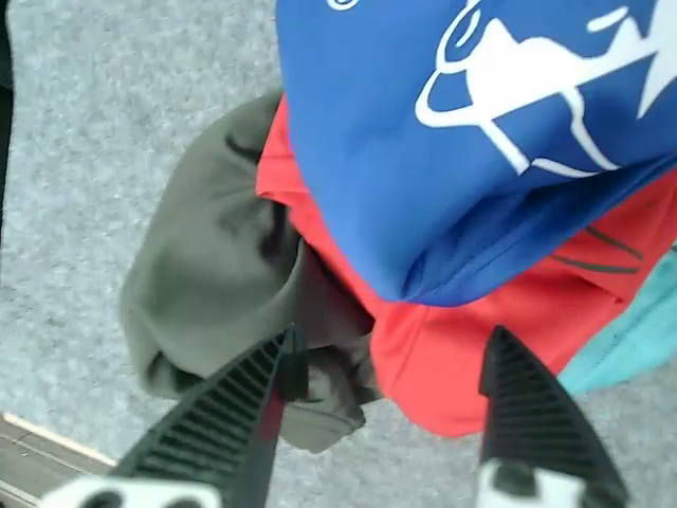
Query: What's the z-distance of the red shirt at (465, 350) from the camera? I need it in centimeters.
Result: 20 cm
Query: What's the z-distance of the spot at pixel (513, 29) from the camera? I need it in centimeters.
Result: 13 cm
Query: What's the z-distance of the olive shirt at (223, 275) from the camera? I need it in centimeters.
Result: 22 cm
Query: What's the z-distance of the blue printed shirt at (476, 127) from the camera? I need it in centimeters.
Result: 13 cm
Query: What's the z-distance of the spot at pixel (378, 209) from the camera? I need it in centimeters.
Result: 16 cm
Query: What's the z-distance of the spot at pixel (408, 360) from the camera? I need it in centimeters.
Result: 22 cm
